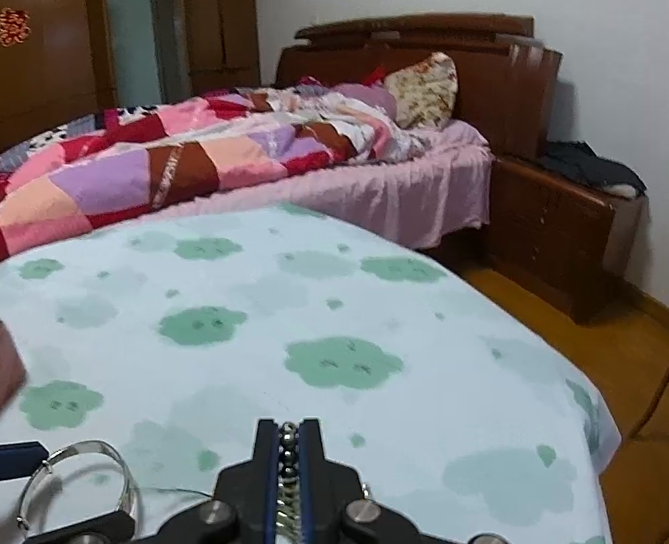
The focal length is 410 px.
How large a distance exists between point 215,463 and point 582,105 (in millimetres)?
1822

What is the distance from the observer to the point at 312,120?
1376 mm

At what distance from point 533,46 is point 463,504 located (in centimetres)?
174.0

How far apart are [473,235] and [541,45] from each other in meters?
0.930

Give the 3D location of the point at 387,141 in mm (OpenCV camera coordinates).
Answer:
(180, -429, 1296)

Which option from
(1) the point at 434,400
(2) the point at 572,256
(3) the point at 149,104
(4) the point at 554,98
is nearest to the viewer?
(1) the point at 434,400

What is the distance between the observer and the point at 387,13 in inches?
81.58

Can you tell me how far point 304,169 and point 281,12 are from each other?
252.8 cm

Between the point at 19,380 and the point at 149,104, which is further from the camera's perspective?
the point at 149,104

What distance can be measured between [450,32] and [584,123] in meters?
0.730

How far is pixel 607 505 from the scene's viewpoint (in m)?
0.683

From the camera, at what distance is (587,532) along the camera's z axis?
0.431 feet

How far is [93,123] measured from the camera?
1768 mm

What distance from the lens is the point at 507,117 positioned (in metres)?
1.471

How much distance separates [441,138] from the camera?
4.908ft

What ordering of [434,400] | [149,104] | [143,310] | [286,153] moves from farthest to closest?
[149,104] > [286,153] > [143,310] > [434,400]

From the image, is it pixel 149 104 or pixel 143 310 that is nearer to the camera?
pixel 143 310

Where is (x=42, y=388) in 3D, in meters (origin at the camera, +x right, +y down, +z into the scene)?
(-0.198, 0.074, 0.220)

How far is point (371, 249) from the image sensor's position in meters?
0.374

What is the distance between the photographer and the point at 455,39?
1.633 m

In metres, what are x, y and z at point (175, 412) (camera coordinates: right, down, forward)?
(-0.089, 0.079, 0.210)

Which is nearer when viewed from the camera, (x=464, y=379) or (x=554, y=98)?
(x=464, y=379)

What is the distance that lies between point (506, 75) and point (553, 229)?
0.648m
